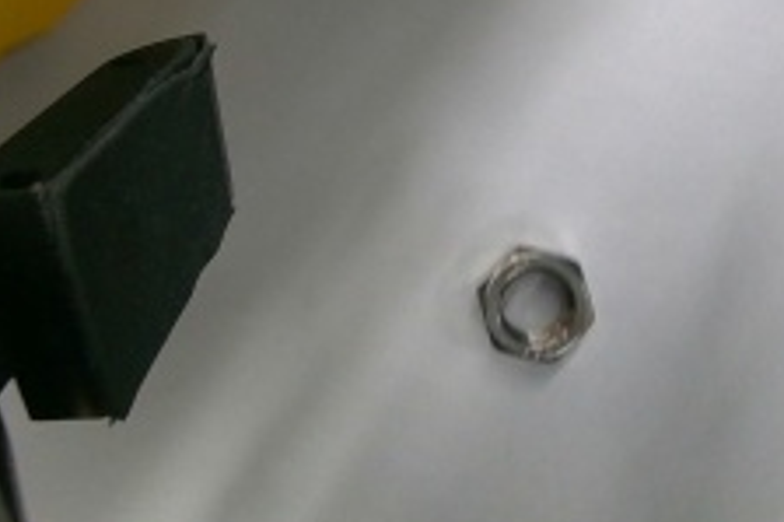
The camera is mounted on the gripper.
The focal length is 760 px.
depth from camera for the small steel hex nut at x=540, y=345
~0.155 meters.
What's the grasp width for the small steel hex nut at x=540, y=345?
~0.021 meters.
